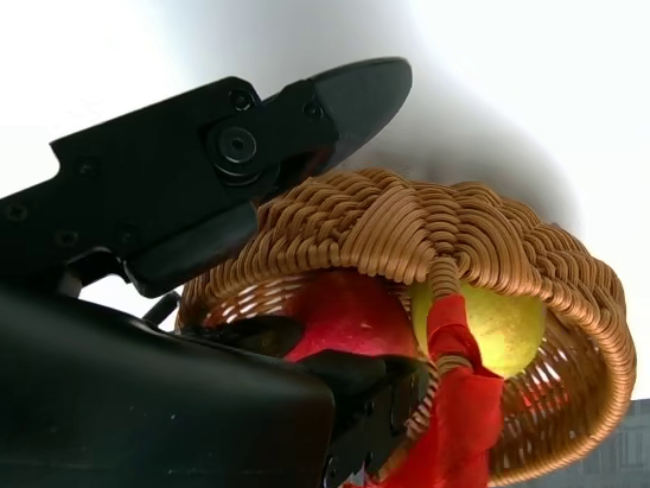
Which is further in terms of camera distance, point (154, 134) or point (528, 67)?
point (528, 67)

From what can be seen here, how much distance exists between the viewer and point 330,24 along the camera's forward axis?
0.193 m

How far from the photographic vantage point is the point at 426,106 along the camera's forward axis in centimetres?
21.2

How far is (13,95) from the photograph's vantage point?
0.744 ft

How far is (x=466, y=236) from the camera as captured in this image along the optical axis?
147 millimetres

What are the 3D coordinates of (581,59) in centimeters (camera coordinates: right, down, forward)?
(10.6, -7.6, 19.3)

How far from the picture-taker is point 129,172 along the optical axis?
0.238 ft

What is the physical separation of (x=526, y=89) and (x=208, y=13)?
138 mm

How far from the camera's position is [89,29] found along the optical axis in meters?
0.204

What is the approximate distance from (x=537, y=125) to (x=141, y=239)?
19.6 centimetres

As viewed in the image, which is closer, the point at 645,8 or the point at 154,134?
the point at 154,134

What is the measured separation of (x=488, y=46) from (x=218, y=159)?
0.157 m

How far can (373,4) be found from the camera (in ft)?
0.613

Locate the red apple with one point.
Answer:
(351,312)

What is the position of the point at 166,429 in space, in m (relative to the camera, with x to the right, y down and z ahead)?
(-0.021, 0.024, 0.061)

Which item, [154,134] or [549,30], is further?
[549,30]

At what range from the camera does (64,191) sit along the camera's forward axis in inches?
2.71
